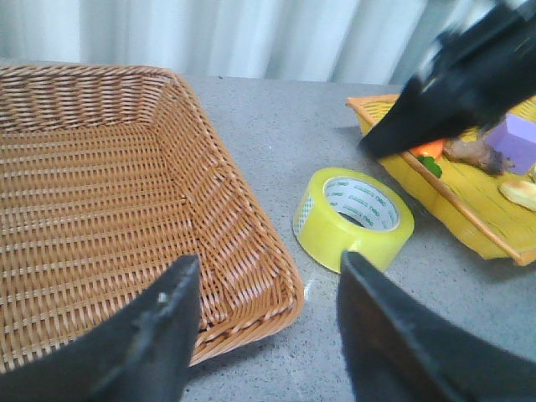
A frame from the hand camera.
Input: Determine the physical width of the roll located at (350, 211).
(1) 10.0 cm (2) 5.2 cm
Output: (1) 10.0 cm
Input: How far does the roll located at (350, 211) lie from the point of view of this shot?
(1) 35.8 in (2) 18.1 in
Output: (2) 18.1 in
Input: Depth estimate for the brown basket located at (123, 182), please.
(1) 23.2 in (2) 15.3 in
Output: (2) 15.3 in
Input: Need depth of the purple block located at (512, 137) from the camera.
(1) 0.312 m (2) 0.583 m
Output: (2) 0.583 m
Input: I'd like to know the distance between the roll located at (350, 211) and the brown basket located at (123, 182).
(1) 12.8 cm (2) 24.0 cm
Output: (2) 24.0 cm
